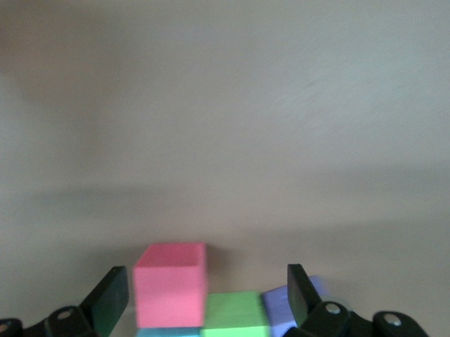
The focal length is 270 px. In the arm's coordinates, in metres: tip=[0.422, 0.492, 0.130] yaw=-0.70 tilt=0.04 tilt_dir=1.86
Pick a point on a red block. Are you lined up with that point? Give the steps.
Red block: pixel (170, 294)
Where the gripper would land: (220, 213)
Gap right in the picture ~ -0.043 m
Gap up in the picture ~ -0.060 m
Picture right, in the arm's axes = (cos(yaw), sin(yaw)) = (cos(-0.70), sin(-0.70)) = (0.765, -0.644)
Picture up, in the arm's axes = (-sin(yaw), cos(yaw)) = (0.644, 0.765)
Move = gap right * picture right + gap up * picture up = -0.043 * (0.765, -0.644) + (-0.060) * (0.644, 0.765) = (-0.072, -0.018) m
New position = tip + move = (0.422, 0.492) + (-0.072, -0.018) = (0.350, 0.474) m
Distance to move = sqrt((-0.072)**2 + (-0.018)**2) = 0.074 m
Lined up (within 0.02 m)? 0.074 >= 0.02, so no
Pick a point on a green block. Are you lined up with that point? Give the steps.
Green block: pixel (237, 313)
Where the gripper would land: (220, 213)
Gap right in the picture ~ 0.017 m
Gap up in the picture ~ -0.094 m
Picture right, in the arm's axes = (cos(yaw), sin(yaw)) = (cos(-0.70), sin(-0.70)) = (0.765, -0.644)
Picture up, in the arm's axes = (-sin(yaw), cos(yaw)) = (0.644, 0.765)
Move = gap right * picture right + gap up * picture up = 0.017 * (0.765, -0.644) + (-0.094) * (0.644, 0.765) = (-0.048, -0.083) m
New position = tip + move = (0.422, 0.492) + (-0.048, -0.083) = (0.374, 0.409) m
Distance to move = sqrt((-0.048)**2 + (-0.083)**2) = 0.096 m
Lined up (within 0.02 m)? 0.096 >= 0.02, so no
